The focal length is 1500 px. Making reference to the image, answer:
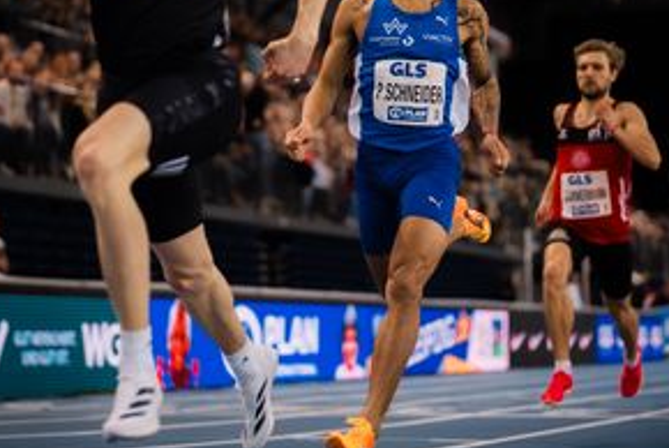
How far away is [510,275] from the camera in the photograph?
3050 cm

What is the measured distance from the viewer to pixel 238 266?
76.5 ft

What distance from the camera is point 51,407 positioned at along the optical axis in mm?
13446

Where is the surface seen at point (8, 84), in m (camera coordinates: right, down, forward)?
(-3.68, -1.57, 16.87)

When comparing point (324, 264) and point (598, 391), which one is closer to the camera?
point (598, 391)

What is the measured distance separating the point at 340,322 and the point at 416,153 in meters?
13.9

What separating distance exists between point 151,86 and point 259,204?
1668 cm

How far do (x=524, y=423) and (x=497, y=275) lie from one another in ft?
66.3

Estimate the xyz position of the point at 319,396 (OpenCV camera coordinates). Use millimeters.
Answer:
(-157, 1796, 15870)

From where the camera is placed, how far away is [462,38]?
7.65 m

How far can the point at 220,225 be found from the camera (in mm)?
22742

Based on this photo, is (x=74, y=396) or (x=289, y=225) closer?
(x=74, y=396)

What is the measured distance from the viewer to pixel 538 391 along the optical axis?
17431 mm

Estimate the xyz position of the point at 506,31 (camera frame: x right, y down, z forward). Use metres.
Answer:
(5.47, -6.12, 47.48)

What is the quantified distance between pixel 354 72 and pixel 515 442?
10.5 feet

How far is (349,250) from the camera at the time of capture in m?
26.1

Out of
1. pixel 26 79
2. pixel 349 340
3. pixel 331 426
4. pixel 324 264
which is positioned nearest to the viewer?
pixel 331 426

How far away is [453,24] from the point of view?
7.26m

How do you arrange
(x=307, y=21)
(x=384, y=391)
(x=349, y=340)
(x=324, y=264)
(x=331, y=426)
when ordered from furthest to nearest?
(x=324, y=264), (x=349, y=340), (x=331, y=426), (x=384, y=391), (x=307, y=21)

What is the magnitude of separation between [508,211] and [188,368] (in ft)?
39.2

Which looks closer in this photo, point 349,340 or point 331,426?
point 331,426

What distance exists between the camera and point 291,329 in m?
19.5

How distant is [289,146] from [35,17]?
14.2 m
